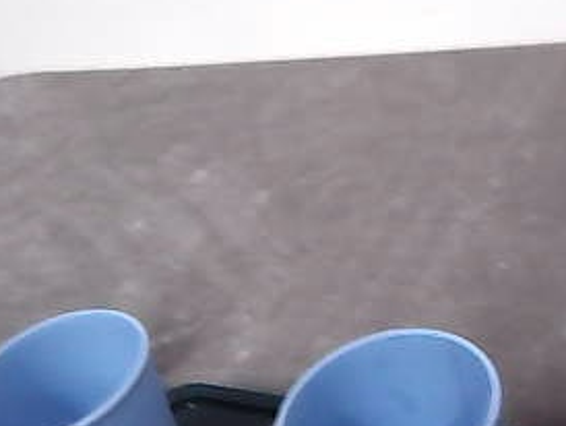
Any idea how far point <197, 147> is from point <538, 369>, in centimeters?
The distance is about 41.0 centimeters.
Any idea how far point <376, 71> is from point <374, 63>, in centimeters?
The distance is about 1.7 centimeters.
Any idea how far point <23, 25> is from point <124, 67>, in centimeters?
The distance is about 11.5 centimeters.
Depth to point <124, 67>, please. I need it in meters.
Close to 0.987 meters.
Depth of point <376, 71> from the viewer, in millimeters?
Approximately 814 millimeters.
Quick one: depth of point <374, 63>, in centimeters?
Depth: 82.7 centimeters.
